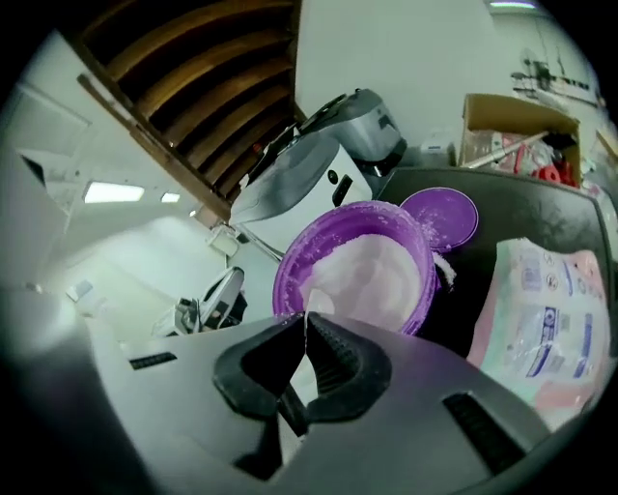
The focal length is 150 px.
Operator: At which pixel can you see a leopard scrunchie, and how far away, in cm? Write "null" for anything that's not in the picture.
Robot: null
Operator: Out of the white appliance seen at <318, 163> and point <317, 123>, which is closer in? Write "null" for anything that's not in the picture.
Robot: the white appliance seen at <318, 163>
